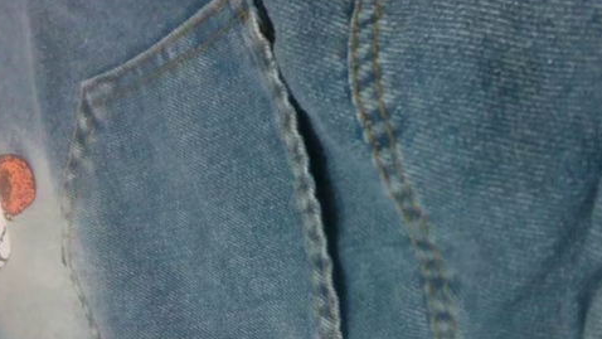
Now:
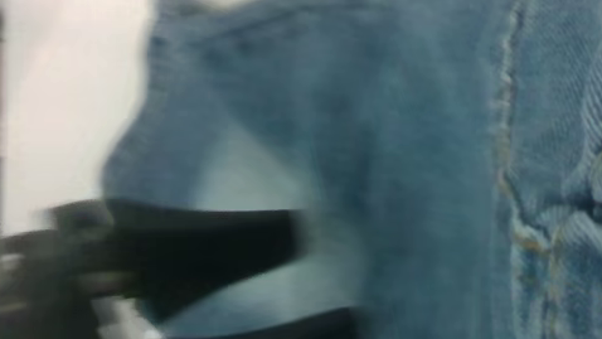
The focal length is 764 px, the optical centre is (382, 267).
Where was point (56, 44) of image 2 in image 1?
out of view
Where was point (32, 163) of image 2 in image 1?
out of view
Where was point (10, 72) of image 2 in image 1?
out of view
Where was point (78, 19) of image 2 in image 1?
out of view
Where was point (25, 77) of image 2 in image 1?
out of view
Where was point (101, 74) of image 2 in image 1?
out of view
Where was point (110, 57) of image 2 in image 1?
out of view
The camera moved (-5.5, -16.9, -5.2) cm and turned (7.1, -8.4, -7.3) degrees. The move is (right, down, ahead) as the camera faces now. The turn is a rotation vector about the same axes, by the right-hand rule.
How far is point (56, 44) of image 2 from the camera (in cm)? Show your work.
In image 1: out of view, so can't triangulate
Estimated depth ≈ 71.9 cm
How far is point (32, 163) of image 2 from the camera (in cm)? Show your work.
In image 1: out of view, so can't triangulate
Estimated depth ≈ 78.9 cm
